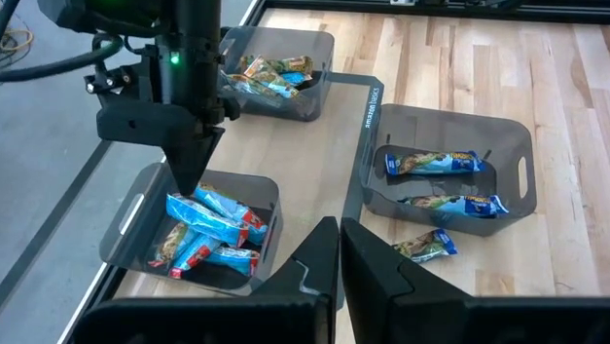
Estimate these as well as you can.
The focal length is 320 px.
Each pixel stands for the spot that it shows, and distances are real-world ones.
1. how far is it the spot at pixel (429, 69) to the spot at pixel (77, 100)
about 207.1 centimetres
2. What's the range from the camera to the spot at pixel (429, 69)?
about 56.7 centimetres
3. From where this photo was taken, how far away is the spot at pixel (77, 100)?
about 188.2 centimetres
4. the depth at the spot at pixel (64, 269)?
about 133.8 centimetres
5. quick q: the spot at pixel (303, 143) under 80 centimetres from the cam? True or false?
true
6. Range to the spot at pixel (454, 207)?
about 39.8 centimetres
